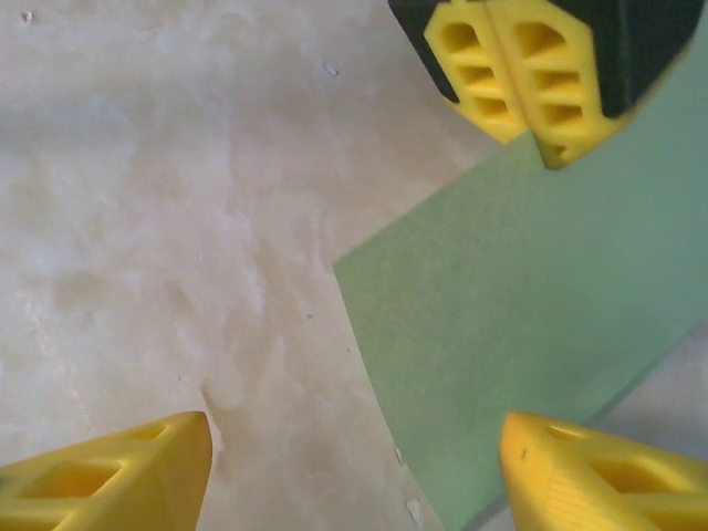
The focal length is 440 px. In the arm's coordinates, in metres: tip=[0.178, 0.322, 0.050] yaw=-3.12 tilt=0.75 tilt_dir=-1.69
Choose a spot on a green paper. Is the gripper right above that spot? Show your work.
Green paper: at (534, 287)
Spot straight below the gripper: (339, 424)
Offset right in the picture: about 0.057 m
Offset up in the picture: about 0.039 m
Picture right, in the arm's axes = (cos(yaw), sin(yaw)) = (cos(-3.12), sin(-3.12)) = (-1.000, -0.022)
Picture up, in the arm's axes = (-sin(yaw), cos(yaw)) = (0.022, -1.000)
Move = offset right * picture right + offset up * picture up = 0.057 * (-1.000, -0.022) + 0.039 * (0.022, -1.000) = (-0.056, -0.040) m
Target = tip + move = (0.178, 0.322) + (-0.056, -0.040) = (0.122, 0.282) m
Distance to move = sqrt((-0.056)^2 + (-0.040)^2) = 0.069 m
Lined up (within 0.02 m)? 0.069 >= 0.02, so no
